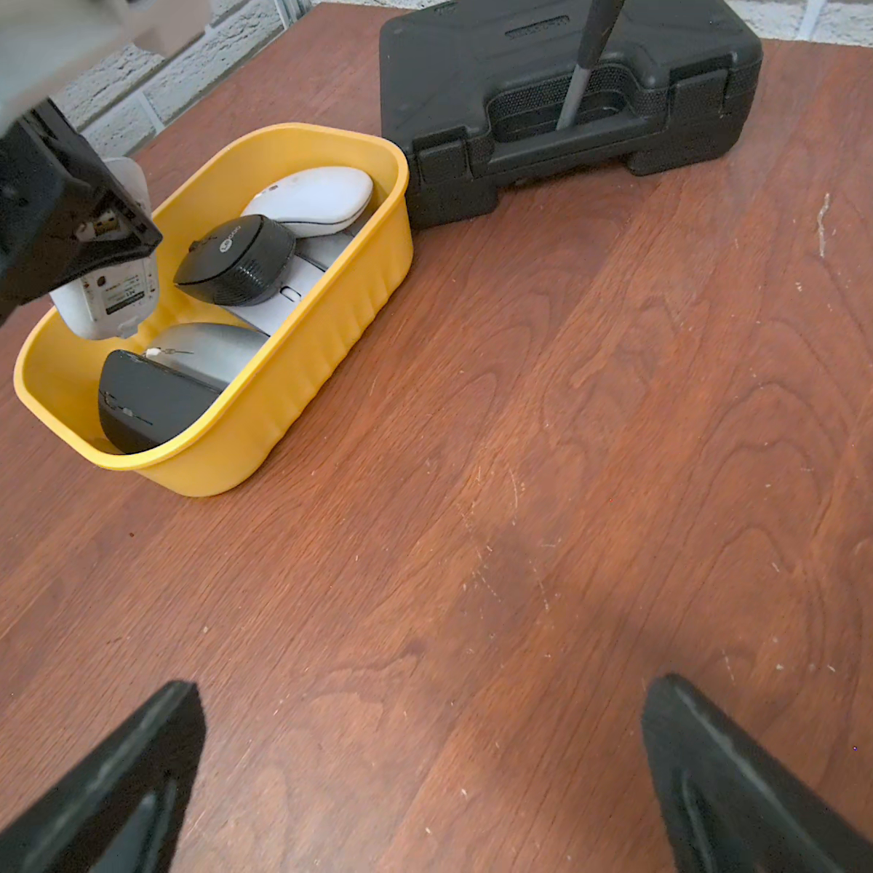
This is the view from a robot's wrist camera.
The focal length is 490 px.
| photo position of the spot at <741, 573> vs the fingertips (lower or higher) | higher |
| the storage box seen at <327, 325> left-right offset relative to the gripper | left by 5.9 cm |
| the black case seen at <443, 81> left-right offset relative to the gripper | right by 0.9 cm |
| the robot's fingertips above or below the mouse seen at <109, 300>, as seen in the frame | below |
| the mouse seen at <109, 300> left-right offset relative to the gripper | left by 15.6 cm |
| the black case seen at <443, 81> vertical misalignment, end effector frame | up by 13.9 cm |
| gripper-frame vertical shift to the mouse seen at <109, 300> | up by 3.4 cm |
